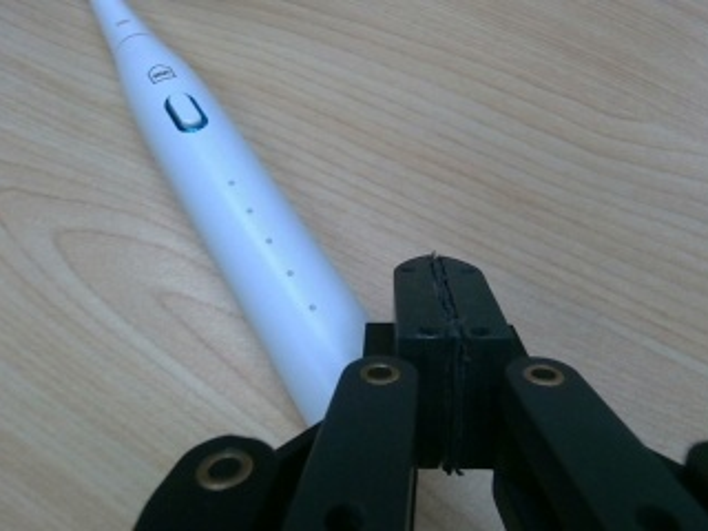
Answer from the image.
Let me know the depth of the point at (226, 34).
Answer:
18.3 centimeters
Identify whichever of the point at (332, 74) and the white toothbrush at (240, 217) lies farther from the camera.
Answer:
the point at (332, 74)
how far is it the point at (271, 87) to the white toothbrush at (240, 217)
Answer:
6.3 centimeters
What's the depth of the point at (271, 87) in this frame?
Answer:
17.0 centimeters
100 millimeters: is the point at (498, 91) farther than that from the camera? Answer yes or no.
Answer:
yes
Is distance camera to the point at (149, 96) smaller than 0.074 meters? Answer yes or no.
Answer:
no
